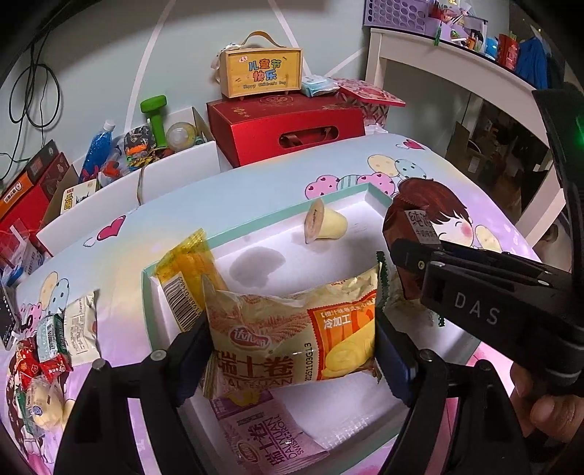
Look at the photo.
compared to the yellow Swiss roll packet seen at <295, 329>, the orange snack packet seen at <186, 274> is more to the left in this shot.
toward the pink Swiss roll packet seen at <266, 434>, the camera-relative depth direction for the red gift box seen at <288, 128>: closer
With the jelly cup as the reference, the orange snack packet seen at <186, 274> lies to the left in the picture.
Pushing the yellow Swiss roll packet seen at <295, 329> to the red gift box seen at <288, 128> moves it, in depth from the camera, farther
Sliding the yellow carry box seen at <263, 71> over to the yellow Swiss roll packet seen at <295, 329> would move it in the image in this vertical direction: down.
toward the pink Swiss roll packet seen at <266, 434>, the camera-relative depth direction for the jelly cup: closer
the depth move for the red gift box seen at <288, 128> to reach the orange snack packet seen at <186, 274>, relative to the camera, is closer
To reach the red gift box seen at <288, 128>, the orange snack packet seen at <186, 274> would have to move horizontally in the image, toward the right.
